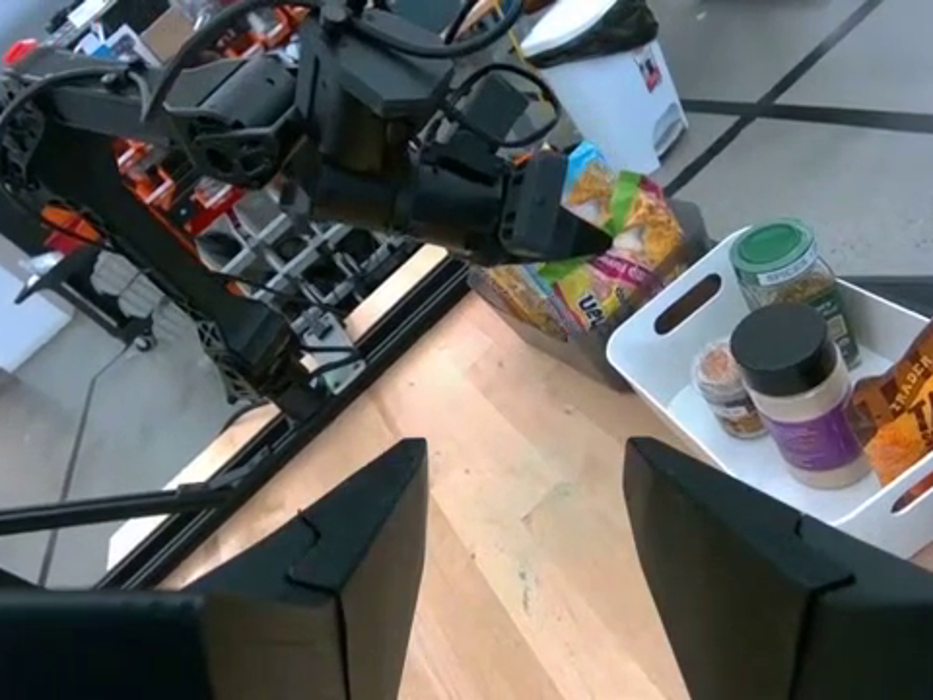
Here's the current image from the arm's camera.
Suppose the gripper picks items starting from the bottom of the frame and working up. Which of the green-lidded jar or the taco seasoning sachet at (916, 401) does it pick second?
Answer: The green-lidded jar
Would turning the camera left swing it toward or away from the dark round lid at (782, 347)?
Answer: Away from
